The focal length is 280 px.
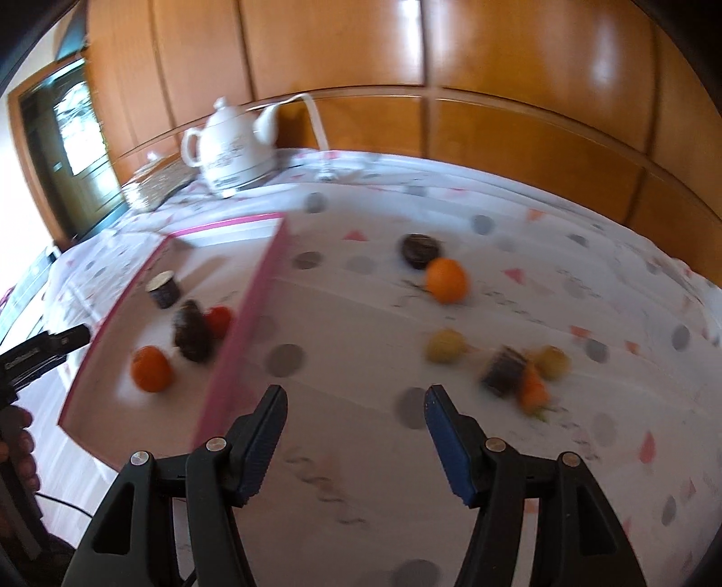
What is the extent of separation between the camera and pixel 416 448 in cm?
15.4

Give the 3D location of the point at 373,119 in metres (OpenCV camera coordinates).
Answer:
(0.034, -0.338, 0.393)

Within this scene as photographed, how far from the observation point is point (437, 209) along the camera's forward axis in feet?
1.05

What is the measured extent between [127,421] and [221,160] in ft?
1.41

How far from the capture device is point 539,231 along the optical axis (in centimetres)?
27.6

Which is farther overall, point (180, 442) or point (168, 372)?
point (168, 372)

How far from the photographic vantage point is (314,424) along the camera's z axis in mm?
169

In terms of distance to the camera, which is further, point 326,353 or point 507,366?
point 326,353

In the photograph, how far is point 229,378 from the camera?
17.9cm

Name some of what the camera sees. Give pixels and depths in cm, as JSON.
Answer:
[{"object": "pink-rimmed box lid", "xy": [253, 289], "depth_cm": 22.0}, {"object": "red fruit", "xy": [220, 319], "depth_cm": 20.3}, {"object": "dark cork-topped cylinder", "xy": [164, 289], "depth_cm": 23.8}, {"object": "white electric kettle", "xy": [230, 145], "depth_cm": 38.0}, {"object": "dark lumpy fruit", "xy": [194, 337], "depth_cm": 17.9}]

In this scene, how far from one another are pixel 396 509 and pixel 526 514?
84mm

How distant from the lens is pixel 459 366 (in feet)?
0.63

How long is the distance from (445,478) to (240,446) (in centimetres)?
12.5

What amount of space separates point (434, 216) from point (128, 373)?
15.00 inches

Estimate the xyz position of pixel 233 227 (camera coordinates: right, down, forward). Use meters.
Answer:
(-0.148, -0.108, 0.309)

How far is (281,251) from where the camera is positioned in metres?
0.28

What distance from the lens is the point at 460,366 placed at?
0.627ft

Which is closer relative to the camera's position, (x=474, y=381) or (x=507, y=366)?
(x=507, y=366)
